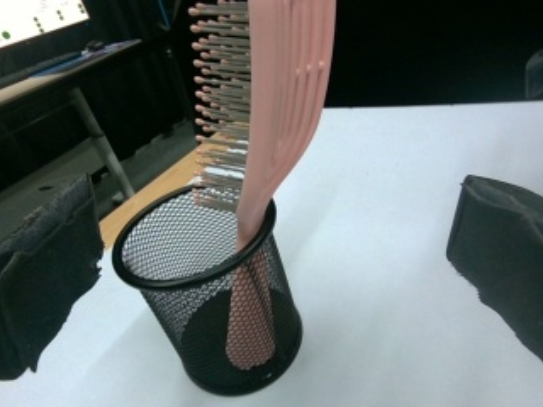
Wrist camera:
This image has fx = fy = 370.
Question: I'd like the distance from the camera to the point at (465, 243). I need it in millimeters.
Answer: 85 mm.

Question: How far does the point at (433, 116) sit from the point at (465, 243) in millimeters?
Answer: Approximately 413 mm.

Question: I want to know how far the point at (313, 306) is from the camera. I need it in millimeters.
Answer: About 256 mm from the camera.

